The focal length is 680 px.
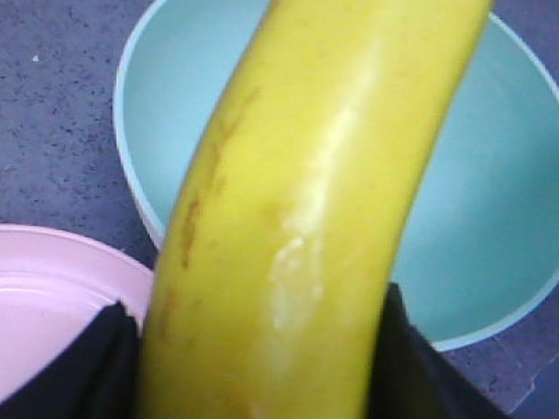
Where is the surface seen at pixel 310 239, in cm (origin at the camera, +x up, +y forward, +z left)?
(-0.4, 10.0, -0.4)

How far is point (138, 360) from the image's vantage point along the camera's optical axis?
0.11m

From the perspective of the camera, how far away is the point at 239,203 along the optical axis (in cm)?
10.1

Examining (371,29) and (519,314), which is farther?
(519,314)

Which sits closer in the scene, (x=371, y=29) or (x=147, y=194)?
(x=371, y=29)

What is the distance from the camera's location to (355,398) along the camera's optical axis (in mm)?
105

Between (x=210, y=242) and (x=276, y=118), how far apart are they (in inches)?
0.85

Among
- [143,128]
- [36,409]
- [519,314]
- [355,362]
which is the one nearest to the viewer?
[36,409]

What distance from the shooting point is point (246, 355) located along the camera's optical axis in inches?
3.81

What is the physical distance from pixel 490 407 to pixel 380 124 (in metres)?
0.04

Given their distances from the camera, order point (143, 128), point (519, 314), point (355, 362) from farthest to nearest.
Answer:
point (143, 128), point (519, 314), point (355, 362)

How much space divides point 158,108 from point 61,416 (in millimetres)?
227

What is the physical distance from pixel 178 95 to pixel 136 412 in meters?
0.23

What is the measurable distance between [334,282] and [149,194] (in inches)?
6.46

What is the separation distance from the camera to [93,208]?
1.104 ft

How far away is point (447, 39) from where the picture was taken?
0.375ft

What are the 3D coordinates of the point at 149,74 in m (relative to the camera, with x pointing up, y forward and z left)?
(0.057, 0.284, 0.055)

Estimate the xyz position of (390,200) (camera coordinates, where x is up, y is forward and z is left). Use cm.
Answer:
(0.1, 10.8, -1.8)

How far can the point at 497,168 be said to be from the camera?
1.073 ft

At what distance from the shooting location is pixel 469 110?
0.34 m

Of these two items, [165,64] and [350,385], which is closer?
[350,385]

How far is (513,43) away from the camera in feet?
1.05

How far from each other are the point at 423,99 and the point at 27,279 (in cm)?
23.8
